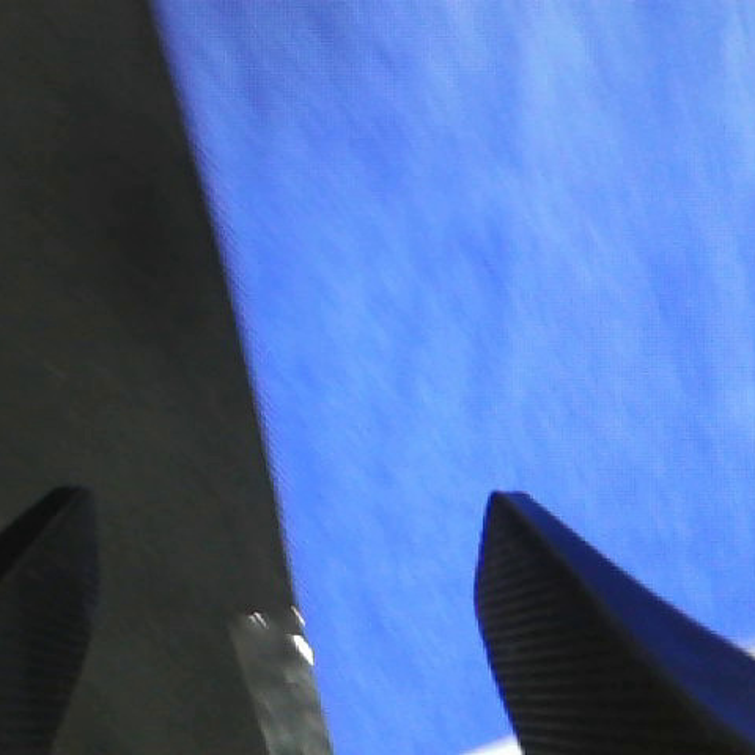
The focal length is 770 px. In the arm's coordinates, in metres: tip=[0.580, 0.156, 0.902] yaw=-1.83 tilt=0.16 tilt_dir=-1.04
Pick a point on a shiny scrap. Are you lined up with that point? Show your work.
Shiny scrap: pixel (272, 678)
Spot straight below the gripper: (232, 316)
Error right in the picture ~ 0.017 m
Error up in the picture ~ -0.152 m
Picture right, in the arm's axes = (cos(yaw), sin(yaw)) = (cos(-1.83), sin(-1.83)) = (-0.256, -0.967)
Picture up, in the arm's axes = (-sin(yaw), cos(yaw)) = (0.967, -0.256)
Move = error right * picture right + error up * picture up = 0.017 * (-0.256, -0.967) + (-0.152) * (0.967, -0.256) = (-0.151, 0.022) m
New position = tip + move = (0.580, 0.156) + (-0.151, 0.022) = (0.429, 0.178) m
Distance to move = sqrt((-0.151)**2 + 0.022**2) = 0.153 m
Lined up (within 0.02 m)? 0.153 >= 0.02, so no
